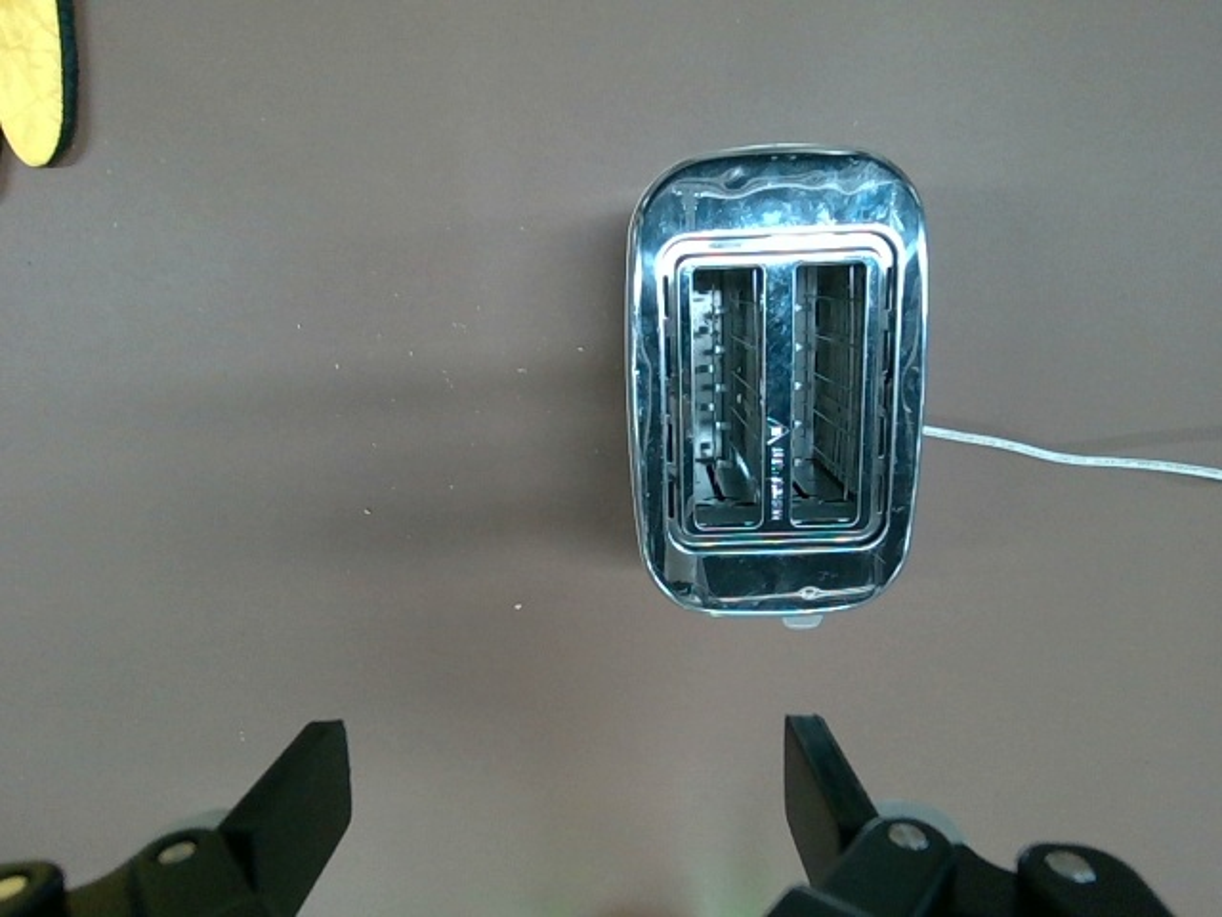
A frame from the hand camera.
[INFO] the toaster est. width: 157mm
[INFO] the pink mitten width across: can't see any pink mitten
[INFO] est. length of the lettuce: not in this picture
